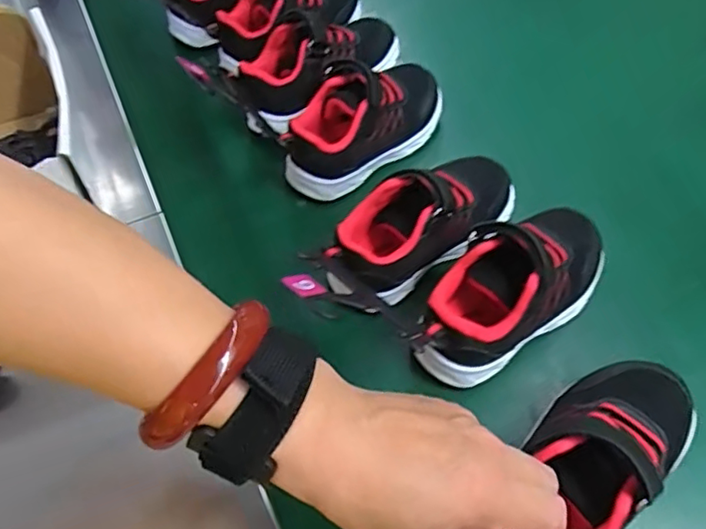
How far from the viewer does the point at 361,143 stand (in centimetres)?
45.5

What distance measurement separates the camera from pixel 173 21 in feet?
1.877

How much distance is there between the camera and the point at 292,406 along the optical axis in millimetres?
227

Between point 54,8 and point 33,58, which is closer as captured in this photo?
point 33,58

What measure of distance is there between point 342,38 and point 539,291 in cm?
27.2

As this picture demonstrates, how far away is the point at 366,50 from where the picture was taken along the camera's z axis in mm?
511

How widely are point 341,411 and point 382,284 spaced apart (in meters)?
0.161

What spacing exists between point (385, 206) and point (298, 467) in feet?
0.755

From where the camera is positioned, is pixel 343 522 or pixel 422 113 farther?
pixel 422 113

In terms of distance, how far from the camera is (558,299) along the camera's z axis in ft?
1.245

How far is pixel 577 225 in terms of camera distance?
412mm

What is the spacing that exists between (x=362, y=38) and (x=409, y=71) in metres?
0.049

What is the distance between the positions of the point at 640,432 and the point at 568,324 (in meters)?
0.106

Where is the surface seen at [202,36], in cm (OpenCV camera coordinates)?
(-14.3, -21.7, 57.9)

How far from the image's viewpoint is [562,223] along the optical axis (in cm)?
41.0

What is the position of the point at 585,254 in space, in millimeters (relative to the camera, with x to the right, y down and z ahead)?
(154, -7, 395)

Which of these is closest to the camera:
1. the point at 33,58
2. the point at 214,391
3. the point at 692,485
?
the point at 214,391

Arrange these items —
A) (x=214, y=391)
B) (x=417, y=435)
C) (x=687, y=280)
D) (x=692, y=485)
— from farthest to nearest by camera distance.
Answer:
(x=687, y=280), (x=692, y=485), (x=417, y=435), (x=214, y=391)

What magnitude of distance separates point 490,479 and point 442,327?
0.111 meters

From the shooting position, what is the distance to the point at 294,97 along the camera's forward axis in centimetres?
49.5

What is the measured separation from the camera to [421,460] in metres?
0.241

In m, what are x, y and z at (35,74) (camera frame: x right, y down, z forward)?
(-0.262, -0.157, 0.504)

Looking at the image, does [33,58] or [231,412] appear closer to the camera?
[231,412]
